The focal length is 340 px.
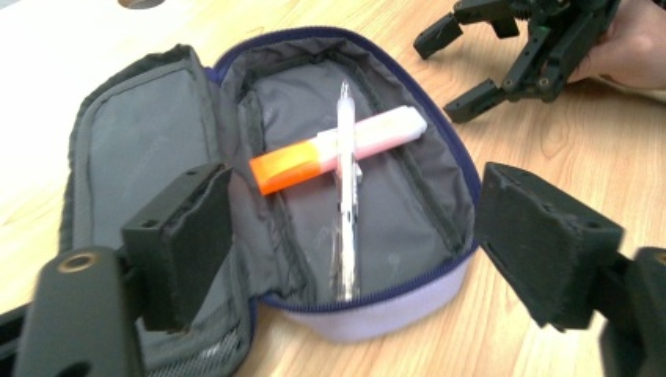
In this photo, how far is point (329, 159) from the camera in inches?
8.44

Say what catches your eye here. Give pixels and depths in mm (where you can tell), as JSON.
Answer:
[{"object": "orange-and-white highlighter", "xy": [333, 148], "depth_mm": 217}, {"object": "clear plastic pen", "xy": [346, 204]}]

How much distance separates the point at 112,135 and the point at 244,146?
0.082 m

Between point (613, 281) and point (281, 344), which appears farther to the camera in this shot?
point (281, 344)

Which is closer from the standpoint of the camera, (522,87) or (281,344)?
(281,344)

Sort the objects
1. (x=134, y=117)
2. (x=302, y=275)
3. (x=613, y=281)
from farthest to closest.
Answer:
(x=134, y=117) → (x=302, y=275) → (x=613, y=281)

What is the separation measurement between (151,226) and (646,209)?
1.021 ft

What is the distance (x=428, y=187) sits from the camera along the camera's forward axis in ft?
0.746

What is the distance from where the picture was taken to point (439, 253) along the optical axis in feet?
0.662

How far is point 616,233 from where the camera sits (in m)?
0.068

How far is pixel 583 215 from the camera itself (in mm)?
74

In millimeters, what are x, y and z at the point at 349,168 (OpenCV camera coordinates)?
(10, -13, 217)

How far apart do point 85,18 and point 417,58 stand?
1.045 ft

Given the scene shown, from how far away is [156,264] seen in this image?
2.83 inches

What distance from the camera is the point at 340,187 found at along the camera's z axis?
219mm

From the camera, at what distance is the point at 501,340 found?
0.190 m

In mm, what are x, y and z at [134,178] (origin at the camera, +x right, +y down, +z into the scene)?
(-117, -6, 200)

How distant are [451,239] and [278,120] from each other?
148mm
